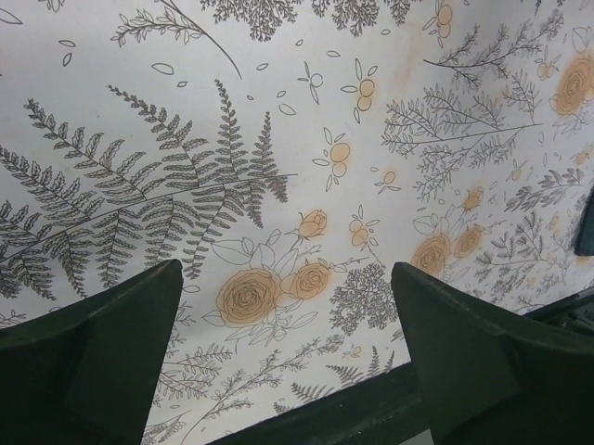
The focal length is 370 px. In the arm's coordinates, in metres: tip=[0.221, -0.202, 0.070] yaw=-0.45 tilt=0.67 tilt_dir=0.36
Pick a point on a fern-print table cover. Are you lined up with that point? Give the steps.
Fern-print table cover: at (291, 147)
Spot straight below the gripper: (239, 224)
Gap right in the picture ~ 0.030 m
Gap up in the picture ~ 0.038 m
Picture right, in the arm's axes = (cos(yaw), sin(yaw)) = (cos(-0.45), sin(-0.45)) = (0.900, -0.435)
Picture up, in the arm's axes = (-sin(yaw), cos(yaw)) = (0.435, 0.900)
Move = gap right * picture right + gap up * picture up = 0.030 * (0.900, -0.435) + 0.038 * (0.435, 0.900) = (0.044, 0.021) m
Goal = tip + move = (0.221, -0.202) + (0.044, 0.021) = (0.265, -0.181) m
Distance to move = sqrt(0.044**2 + 0.021**2) = 0.049 m
Lined up (within 0.02 m)? 0.049 >= 0.02, so no
